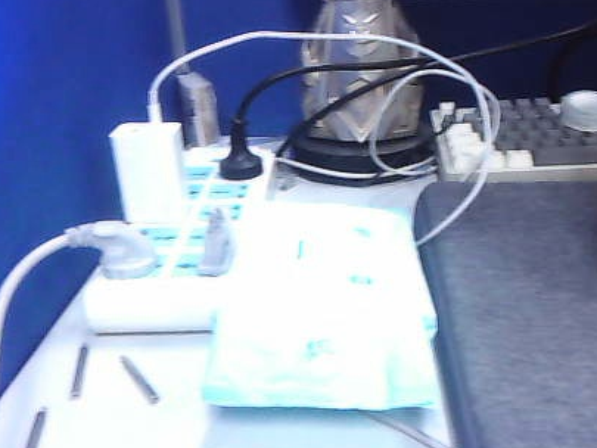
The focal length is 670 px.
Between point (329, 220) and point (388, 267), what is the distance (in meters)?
0.07

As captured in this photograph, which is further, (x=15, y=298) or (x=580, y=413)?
(x=15, y=298)

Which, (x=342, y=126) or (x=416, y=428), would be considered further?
(x=342, y=126)

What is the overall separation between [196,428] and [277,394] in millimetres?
56

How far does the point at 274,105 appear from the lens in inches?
29.45

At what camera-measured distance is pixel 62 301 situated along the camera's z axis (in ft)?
1.52

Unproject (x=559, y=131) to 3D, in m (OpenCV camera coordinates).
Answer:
(0.242, -0.086, 0.612)

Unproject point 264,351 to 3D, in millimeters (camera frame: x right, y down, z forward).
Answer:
(-17, 62, 328)

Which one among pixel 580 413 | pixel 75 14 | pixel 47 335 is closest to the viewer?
pixel 580 413

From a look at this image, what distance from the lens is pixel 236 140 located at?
0.57 m

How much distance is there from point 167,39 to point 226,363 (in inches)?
17.77

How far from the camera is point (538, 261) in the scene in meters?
0.44

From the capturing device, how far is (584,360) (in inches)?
13.51

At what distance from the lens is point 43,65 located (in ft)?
1.44

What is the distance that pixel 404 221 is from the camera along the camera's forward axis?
0.46 m

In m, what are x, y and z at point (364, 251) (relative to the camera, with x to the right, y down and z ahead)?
(0.041, 0.017, 0.411)

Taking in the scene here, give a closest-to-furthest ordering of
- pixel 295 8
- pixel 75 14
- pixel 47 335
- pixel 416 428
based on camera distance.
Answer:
pixel 416 428 → pixel 47 335 → pixel 75 14 → pixel 295 8

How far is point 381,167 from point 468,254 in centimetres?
19.2

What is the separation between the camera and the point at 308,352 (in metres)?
0.33

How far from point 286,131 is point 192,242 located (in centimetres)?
32.7

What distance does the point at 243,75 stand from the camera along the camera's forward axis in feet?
2.42

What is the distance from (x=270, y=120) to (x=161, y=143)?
0.963ft

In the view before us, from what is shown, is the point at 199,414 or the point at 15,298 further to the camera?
the point at 15,298
